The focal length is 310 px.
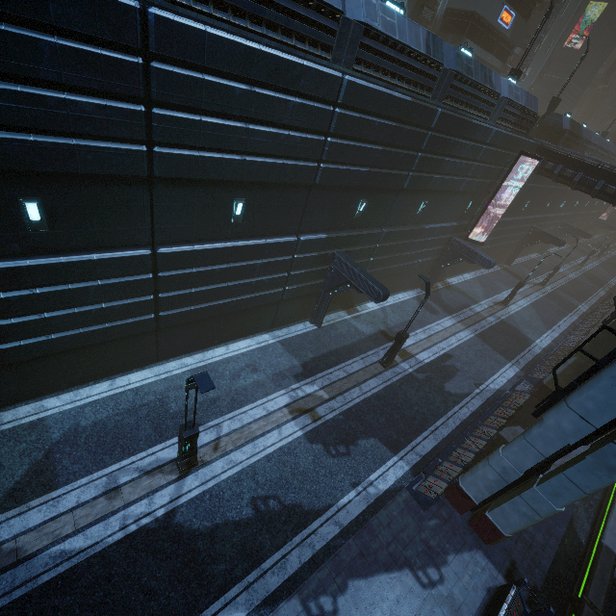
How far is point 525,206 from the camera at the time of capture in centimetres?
2911

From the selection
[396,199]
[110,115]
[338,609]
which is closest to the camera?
[110,115]

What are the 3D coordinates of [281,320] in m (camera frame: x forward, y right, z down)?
(17.34, -1.49, 0.68)

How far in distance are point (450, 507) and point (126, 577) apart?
11.4 meters

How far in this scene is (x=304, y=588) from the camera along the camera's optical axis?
9.24 metres

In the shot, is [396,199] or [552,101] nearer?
[396,199]

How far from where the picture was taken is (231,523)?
393 inches

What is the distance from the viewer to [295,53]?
30.1 ft

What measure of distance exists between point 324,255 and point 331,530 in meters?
11.4

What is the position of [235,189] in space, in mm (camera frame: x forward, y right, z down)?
(10617, -2505, -4098)

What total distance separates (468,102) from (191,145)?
14.1m

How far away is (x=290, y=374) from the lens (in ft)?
50.1

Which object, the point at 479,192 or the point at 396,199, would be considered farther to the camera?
the point at 479,192

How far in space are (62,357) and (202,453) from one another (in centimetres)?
601

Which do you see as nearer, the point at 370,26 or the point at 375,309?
the point at 370,26

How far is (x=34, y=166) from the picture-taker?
23.2 ft

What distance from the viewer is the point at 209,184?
393 inches

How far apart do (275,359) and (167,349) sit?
5.09 m

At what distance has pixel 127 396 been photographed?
12273mm

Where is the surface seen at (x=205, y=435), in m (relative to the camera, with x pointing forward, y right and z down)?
(11.91, -3.96, 4.93)

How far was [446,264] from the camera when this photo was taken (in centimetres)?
2398

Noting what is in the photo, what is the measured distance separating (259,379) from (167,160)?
973cm

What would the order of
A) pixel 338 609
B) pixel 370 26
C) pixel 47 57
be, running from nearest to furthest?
pixel 47 57 < pixel 338 609 < pixel 370 26
